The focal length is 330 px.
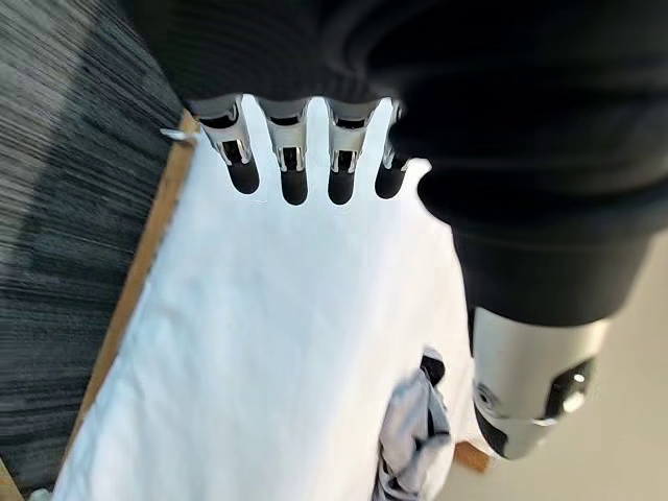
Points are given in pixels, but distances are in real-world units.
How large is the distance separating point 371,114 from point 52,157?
56.7 cm

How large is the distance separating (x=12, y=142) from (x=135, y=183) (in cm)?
16.6

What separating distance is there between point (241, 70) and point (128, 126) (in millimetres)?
595

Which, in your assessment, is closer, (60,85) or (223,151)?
(223,151)

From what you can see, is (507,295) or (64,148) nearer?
(507,295)

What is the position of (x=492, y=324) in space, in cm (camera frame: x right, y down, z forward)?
(3.3, 1.2, 7.1)

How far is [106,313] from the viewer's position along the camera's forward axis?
1.958 ft

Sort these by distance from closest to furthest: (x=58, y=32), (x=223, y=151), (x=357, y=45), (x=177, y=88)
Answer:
(x=357, y=45) < (x=177, y=88) < (x=223, y=151) < (x=58, y=32)

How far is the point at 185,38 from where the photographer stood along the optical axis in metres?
0.07

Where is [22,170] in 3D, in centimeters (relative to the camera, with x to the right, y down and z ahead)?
(-43.6, -13.7, 44.6)

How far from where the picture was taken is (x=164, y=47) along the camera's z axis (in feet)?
0.25

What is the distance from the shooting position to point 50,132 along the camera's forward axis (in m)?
0.46

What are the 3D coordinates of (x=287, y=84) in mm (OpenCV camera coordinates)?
(-13, -47, 84)

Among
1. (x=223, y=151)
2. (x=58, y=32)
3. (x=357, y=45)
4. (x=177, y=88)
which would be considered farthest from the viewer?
(x=58, y=32)

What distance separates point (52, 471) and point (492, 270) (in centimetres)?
82.9

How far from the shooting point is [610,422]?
1.01m

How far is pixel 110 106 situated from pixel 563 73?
2.129 feet

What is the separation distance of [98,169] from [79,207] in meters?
0.07

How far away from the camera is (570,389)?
6.9 centimetres

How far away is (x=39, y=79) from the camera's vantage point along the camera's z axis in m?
0.43

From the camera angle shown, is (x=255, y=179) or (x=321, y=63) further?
(x=255, y=179)

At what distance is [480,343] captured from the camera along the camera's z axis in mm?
76

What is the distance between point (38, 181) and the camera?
1.524 feet
